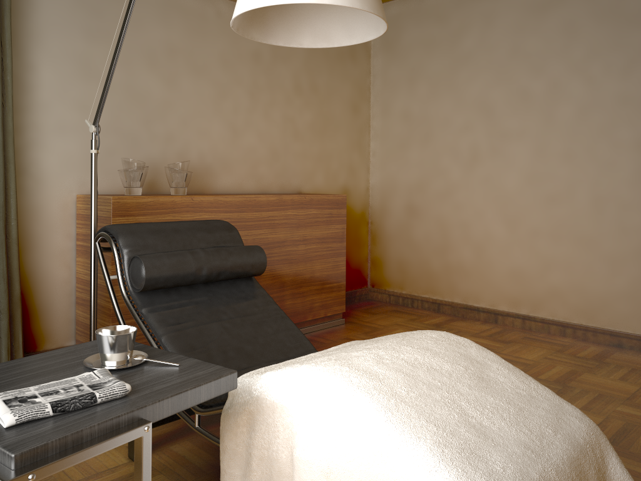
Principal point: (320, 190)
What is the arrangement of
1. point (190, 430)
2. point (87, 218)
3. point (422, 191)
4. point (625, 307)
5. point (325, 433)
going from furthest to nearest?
point (422, 191)
point (625, 307)
point (87, 218)
point (190, 430)
point (325, 433)

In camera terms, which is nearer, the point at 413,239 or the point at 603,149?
the point at 603,149

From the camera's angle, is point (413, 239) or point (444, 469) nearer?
point (444, 469)

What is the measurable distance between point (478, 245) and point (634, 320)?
3.54 feet

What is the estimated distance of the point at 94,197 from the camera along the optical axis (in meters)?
2.29

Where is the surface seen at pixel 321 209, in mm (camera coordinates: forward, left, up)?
(3644, -6, -124)

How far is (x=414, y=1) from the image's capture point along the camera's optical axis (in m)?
4.38

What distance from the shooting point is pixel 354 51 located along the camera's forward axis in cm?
453

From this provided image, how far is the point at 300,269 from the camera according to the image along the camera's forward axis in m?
3.51

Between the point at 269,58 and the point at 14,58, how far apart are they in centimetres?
166

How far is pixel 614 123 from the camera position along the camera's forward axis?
3359 millimetres

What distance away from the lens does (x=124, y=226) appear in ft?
7.06

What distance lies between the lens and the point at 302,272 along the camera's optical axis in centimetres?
353

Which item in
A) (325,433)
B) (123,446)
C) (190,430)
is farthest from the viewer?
(190,430)

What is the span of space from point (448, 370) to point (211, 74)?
104 inches

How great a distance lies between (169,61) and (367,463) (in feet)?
8.98

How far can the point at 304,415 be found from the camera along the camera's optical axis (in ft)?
4.26

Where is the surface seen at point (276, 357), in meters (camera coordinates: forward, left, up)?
(1.98, 0.16, -0.60)

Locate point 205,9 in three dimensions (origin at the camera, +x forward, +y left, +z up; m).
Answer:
(3.50, 0.73, 1.14)

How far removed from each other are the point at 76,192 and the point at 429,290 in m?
2.64

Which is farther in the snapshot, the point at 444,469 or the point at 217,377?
the point at 217,377

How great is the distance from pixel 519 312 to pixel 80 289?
278 centimetres

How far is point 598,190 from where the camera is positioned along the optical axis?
3.42 meters
